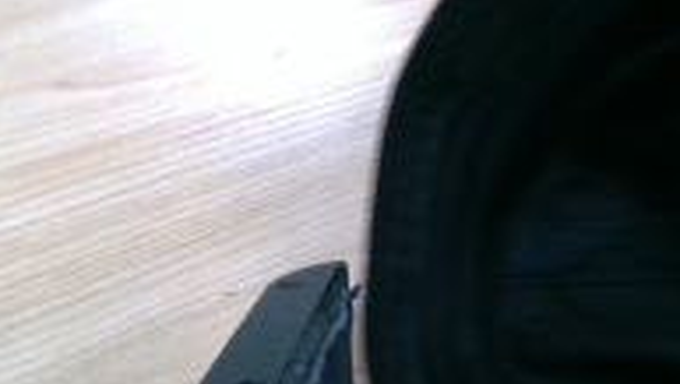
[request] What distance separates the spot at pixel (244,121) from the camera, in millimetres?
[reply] Roughly 206 mm from the viewpoint.
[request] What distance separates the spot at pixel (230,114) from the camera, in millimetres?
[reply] Roughly 208 mm from the viewpoint.
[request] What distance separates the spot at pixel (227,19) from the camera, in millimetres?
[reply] Roughly 235 mm from the viewpoint.
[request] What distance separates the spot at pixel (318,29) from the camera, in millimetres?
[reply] Roughly 234 mm from the viewpoint.
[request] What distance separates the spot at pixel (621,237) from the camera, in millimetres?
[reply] Roughly 161 mm from the viewpoint.
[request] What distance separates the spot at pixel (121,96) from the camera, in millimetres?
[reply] Roughly 209 mm from the viewpoint.
